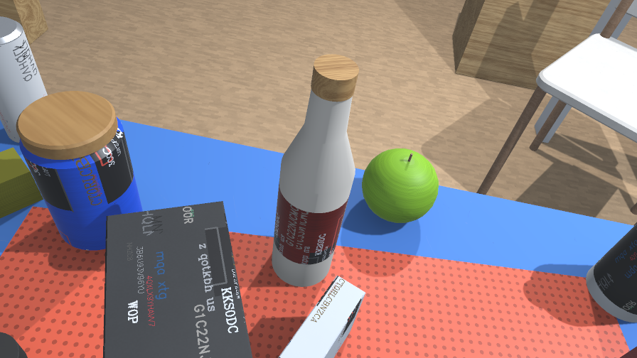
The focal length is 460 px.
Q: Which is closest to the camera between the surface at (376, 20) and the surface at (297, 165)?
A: the surface at (297, 165)
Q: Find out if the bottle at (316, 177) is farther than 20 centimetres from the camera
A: yes
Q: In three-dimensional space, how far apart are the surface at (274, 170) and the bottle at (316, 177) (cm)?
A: 21.7 centimetres
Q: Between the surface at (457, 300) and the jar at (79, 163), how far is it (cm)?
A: 36.7 centimetres
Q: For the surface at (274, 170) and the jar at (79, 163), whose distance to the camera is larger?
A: the surface at (274, 170)
